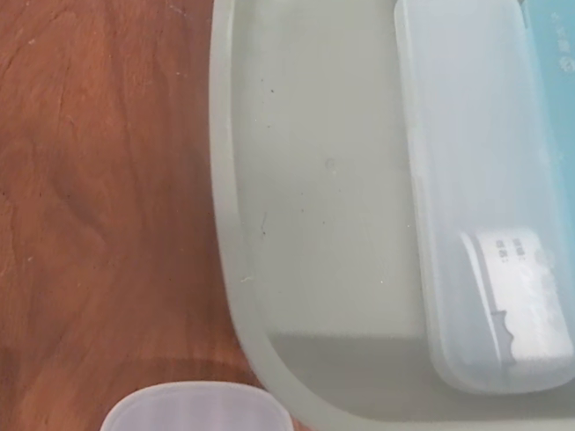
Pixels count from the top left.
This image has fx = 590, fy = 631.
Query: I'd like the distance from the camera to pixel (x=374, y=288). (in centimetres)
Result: 27.7 cm, roughly.
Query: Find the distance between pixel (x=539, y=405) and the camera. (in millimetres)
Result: Close to 250 mm.
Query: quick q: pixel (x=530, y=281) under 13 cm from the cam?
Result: no
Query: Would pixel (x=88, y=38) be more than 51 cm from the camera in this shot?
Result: no
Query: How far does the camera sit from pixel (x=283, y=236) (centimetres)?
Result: Maybe 27.8 cm.
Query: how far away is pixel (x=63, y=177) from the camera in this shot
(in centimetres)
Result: About 28.1 cm.
